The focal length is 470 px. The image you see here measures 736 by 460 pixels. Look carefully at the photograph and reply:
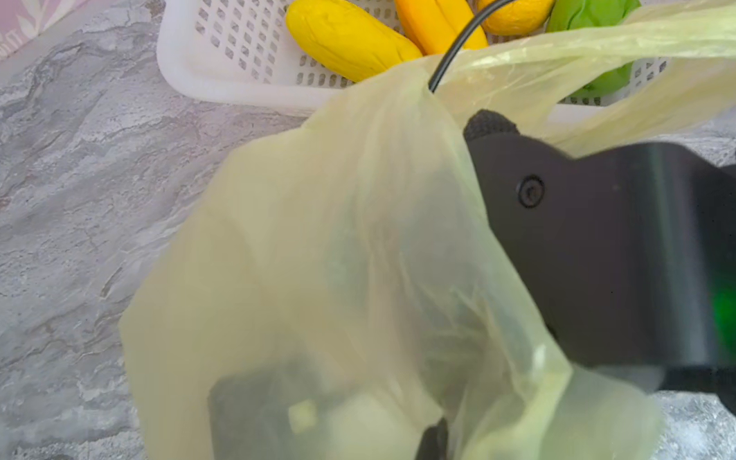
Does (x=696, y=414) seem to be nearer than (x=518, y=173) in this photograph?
No

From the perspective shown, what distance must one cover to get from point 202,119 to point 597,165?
38.9 centimetres

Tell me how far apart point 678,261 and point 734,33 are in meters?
0.10

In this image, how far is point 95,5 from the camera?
1.527 ft

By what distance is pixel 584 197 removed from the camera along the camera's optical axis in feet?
0.27

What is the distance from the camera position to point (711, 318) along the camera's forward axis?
0.219 ft

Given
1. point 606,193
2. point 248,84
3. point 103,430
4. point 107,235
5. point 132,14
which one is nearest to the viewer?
point 606,193

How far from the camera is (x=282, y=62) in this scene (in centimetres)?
38.6

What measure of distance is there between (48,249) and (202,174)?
0.420 feet

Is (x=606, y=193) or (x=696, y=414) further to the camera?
(x=696, y=414)

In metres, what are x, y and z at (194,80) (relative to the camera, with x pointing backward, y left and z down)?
(-0.297, 0.102, -0.086)

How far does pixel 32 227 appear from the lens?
0.43 metres

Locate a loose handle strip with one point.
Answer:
(689, 36)

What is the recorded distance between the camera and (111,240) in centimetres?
41.0

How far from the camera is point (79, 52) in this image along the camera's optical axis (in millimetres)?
456

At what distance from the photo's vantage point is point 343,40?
13.74 inches

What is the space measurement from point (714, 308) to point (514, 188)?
41 millimetres

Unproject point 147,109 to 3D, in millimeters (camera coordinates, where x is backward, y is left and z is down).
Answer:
(-430, 183, -99)
